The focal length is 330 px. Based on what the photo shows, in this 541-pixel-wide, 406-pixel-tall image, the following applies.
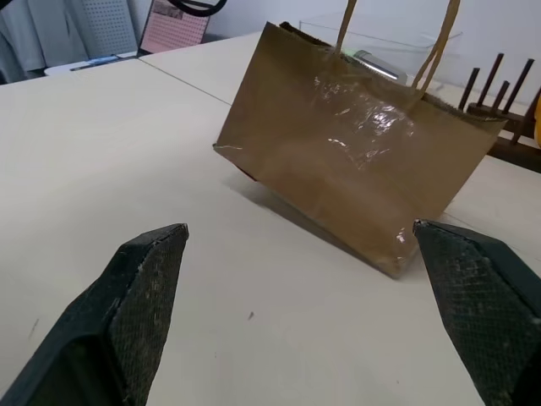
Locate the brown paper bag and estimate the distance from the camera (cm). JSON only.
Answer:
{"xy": [355, 149], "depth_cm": 26.0}

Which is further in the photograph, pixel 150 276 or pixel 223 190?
pixel 223 190

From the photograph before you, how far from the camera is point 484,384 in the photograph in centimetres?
7.0

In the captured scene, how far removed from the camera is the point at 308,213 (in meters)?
0.28

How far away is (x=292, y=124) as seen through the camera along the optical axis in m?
0.28

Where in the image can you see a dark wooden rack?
[513, 117]

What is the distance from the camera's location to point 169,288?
0.09 m

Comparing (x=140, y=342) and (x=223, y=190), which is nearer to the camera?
(x=140, y=342)

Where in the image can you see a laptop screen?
(172,24)

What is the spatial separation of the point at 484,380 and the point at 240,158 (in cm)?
25.3

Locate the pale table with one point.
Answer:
(110, 143)

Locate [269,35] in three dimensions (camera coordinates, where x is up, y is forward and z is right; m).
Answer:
(0.138, 0.272, 0.002)

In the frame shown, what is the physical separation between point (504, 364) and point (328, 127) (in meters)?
0.22

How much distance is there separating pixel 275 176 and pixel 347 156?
0.06 meters

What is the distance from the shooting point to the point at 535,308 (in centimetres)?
5.8

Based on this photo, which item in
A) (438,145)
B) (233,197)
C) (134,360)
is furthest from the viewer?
(233,197)

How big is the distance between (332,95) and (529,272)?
21.9 centimetres

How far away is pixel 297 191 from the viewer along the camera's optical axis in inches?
11.14

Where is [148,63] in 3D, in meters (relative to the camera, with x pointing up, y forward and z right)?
(0.269, 0.637, -0.229)

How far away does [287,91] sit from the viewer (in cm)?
27.3

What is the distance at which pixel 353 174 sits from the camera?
262mm
